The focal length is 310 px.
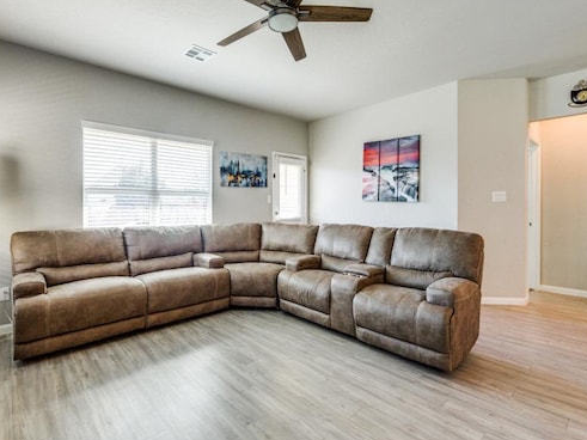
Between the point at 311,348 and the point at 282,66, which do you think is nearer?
the point at 311,348

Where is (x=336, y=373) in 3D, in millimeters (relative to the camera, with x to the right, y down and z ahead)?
(302, 1131, 2357)

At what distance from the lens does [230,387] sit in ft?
6.90

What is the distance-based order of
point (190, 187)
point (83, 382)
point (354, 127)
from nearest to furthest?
point (83, 382) → point (190, 187) → point (354, 127)

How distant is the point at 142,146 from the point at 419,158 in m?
3.80

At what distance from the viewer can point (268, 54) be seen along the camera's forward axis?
126 inches

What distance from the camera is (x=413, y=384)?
228 cm

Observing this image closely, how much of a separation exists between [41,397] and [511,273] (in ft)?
16.3

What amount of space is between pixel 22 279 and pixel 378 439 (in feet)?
9.52

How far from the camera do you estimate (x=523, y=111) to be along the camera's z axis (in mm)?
4057

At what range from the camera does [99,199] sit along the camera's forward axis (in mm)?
3449

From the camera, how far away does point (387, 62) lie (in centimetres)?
350

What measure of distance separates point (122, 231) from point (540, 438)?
3.83 m

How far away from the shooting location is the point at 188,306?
3220 mm

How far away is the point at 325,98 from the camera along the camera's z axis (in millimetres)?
4693

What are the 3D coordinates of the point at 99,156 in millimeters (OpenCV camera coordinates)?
(-2317, -767, 3416)

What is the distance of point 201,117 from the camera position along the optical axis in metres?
4.33

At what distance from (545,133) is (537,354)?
3546mm

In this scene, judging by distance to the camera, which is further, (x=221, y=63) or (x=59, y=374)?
(x=221, y=63)

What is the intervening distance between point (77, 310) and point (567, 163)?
6.28 metres

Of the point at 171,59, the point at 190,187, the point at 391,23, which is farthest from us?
the point at 190,187

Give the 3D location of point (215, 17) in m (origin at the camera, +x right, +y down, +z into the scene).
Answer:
(-0.67, -1.73, 2.48)

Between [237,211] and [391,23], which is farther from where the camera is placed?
[237,211]
